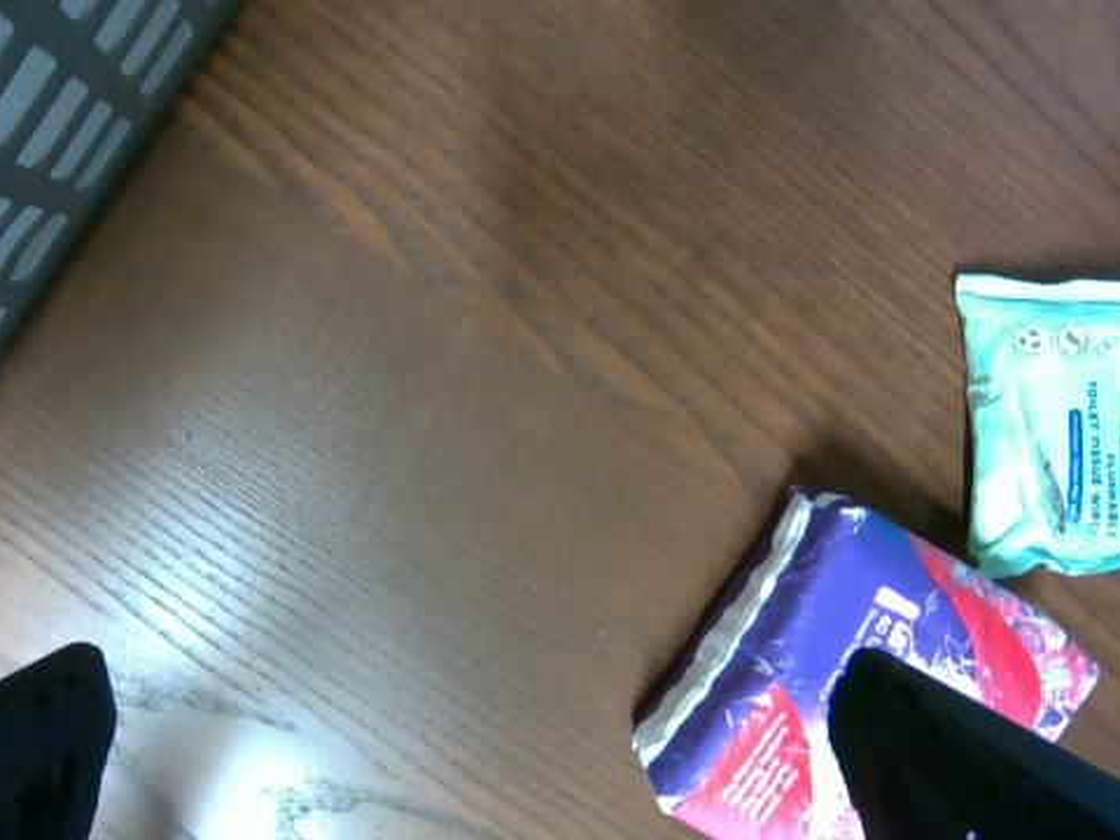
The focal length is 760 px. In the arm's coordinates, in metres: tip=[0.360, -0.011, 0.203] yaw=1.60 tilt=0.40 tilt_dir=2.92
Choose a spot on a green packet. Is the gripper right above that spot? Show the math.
Green packet: pixel (1072, 341)
Where the gripper would land: (408, 468)
Error right in the image ≈ 0.266 m
Error up in the image ≈ 0.054 m
Image right, in the arm's axes = (cos(yaw), sin(yaw)) = (cos(1.60), sin(1.60)) = (-0.029, 1.000)
Image up, in the arm's axes = (-sin(yaw), cos(yaw)) = (-1.000, -0.029)
Move = error right · image right + error up · image up = 0.266 · (-0.029, 1.000) + 0.054 · (-1.000, -0.029) = (-0.062, 0.264) m
New position = tip + move = (0.360, -0.011) + (-0.062, 0.264) = (0.298, 0.253) m
Length of the move = √((-0.062)² + 0.264²) = 0.271 m
Lined up (within 0.02 m)? 0.271 ≥ 0.02, so no
